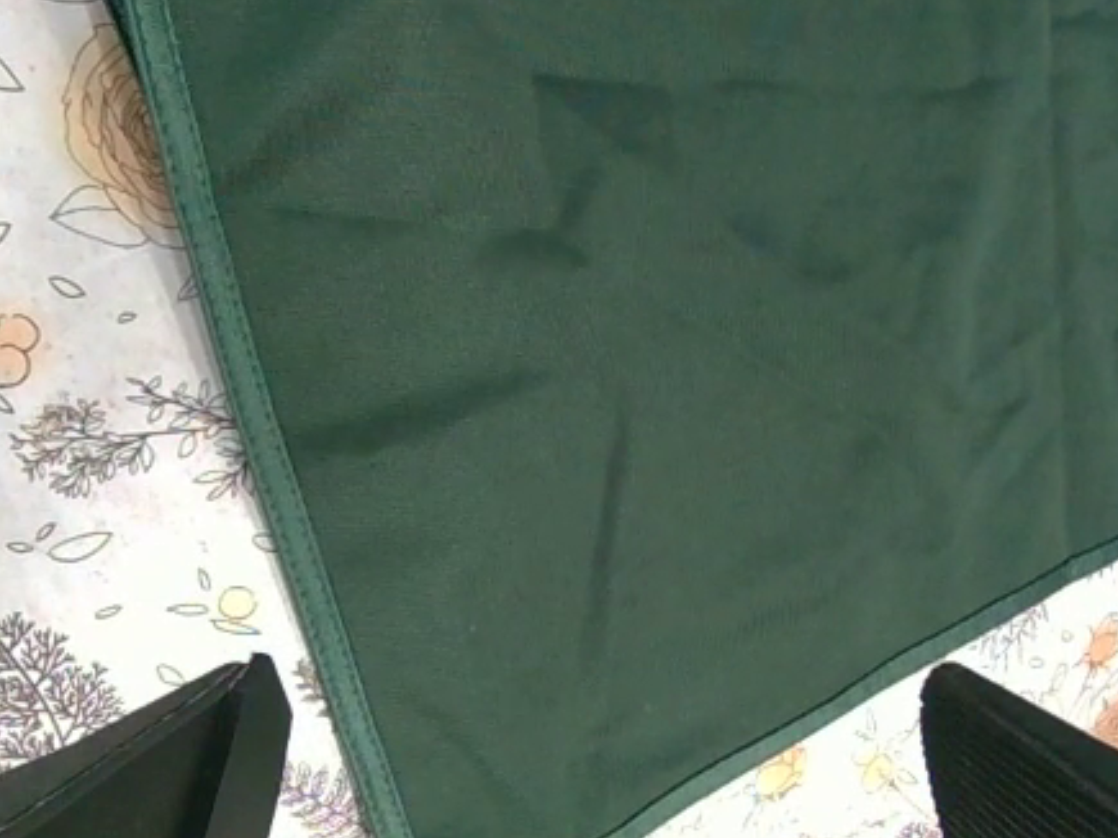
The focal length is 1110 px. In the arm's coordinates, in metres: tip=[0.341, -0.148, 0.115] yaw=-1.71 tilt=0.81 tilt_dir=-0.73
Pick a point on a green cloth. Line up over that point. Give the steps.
Green cloth: pixel (800, 253)
Spot straight below the gripper: (359, 533)
Offset right in the image ≈ 0.114 m
Offset up in the image ≈ 0.059 m
Image right, in the arm's axes = (cos(yaw), sin(yaw)) = (cos(-1.71), sin(-1.71)) = (-0.139, -0.990)
Image up, in the arm's axes = (-sin(yaw), cos(yaw)) = (0.990, -0.139)
Move = offset right * image right + offset up * image up = 0.114 * (-0.139, -0.990) + 0.059 * (0.990, -0.139) = (0.043, -0.121) m
Goal = tip + move = (0.341, -0.148) + (0.043, -0.121) = (0.384, -0.269) m
Distance to move = sqrt(0.043^2 + (-0.121)^2) = 0.128 m
Lined up before moving (within 0.02 m)? 0.128 >= 0.02, so no
